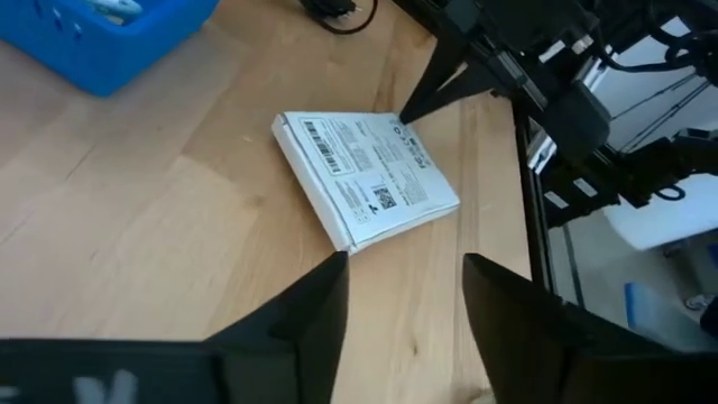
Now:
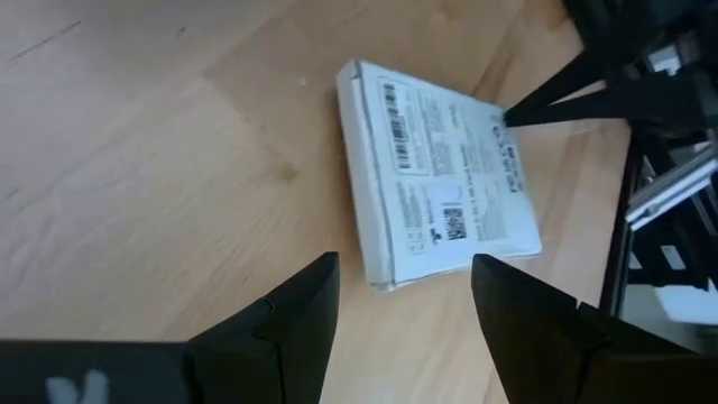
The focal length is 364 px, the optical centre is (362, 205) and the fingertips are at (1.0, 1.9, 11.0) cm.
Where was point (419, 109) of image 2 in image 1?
[334, 131]
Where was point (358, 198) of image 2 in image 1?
[311, 198]
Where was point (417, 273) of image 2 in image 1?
[369, 234]
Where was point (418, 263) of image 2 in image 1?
[367, 228]
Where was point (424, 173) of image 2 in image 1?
[352, 171]
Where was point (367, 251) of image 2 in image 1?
[330, 231]
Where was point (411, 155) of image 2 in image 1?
[338, 162]
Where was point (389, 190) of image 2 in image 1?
[331, 187]
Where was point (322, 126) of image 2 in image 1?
[272, 163]
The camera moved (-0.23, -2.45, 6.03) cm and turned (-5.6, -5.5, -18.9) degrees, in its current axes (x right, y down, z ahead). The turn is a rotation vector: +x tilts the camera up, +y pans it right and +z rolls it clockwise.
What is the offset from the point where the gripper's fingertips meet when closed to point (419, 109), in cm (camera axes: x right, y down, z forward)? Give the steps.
In image 1: (334, 131)
Lens distortion: small
With the camera's turn undone = (334, 131) rotated by (5.6, 5.5, 18.9) degrees = (400, 94)
Shift in x = 400 − 419 = -19 px
Pixels from centre = 400 − 362 = 38 px
Depth = (focal length × move right − pixels from centre × move ahead) / shift = (364 × (-0.23) − 38 × 6.03) / (-19) = (-83.72 − 229.14) / (-19) = -312.86 / (-19) = 16.5 cm
Right of the camera = (x − centre x) × depth / focal length = (419 − 362) × 16.5 / 364 = 2.6 cm
Down from the camera = (y − centre y) × depth / focal length = (109 − 205) × 16.5 / 364 = -4.4 cm
From the fingertips = (right, down, depth) − fingertips = (2.6, -4.4, 16.5) − (1.0, 1.9, 11.0) = (1.6, -6.3, 5.5) cm
Is that point where the fingertips would close? no
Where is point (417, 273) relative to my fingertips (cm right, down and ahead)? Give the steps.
In image 1: (369, 234)
Lens distortion: small
With the camera's turn undone = (369, 234) rotated by (5.6, 5.5, 18.9) degrees = (399, 205)
Shift in y = 205 − 273 = -68 px
Pixels from centre = 205 − 205 = 0 px
Depth = (focal length × move down − pixels from centre × move ahead) / shift = (364 × (-2.45) − 0 × 6.03) / (-68) = (-891.8 − 0) / (-68) = -891.8 / (-68) = 13.1 cm
Right of the camera = (x − centre x) × depth / focal length = (417 − 362) × 13.1 / 364 = 2.0 cm
Down from the camera = (y − centre y) × depth / focal length = (273 − 205) × 13.1 / 364 = 2.4 cm
From the fingertips = (right, down, depth) − fingertips = (2.0, 2.4, 13.1) − (1.0, 1.9, 11.0) = (1.0, 0.5, 2.1) cm
Is that point where the fingertips would close? no
